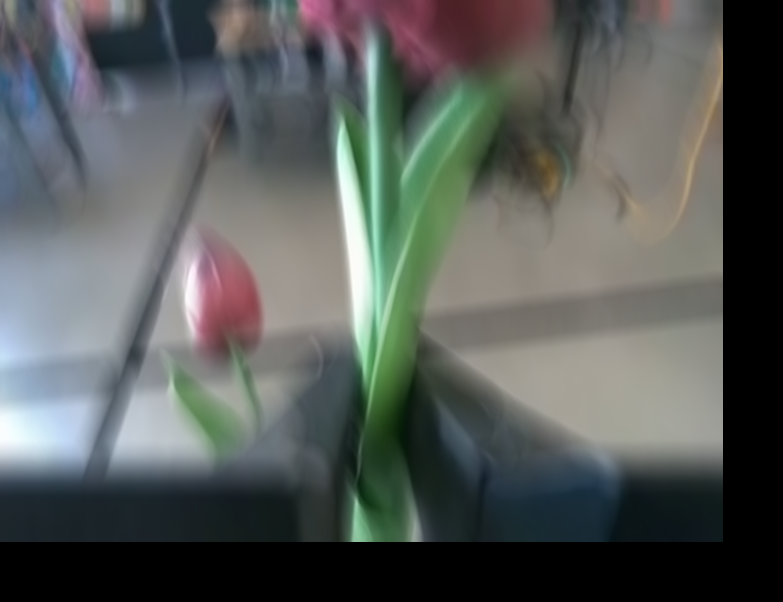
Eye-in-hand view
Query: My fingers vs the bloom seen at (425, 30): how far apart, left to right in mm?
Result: 5 right
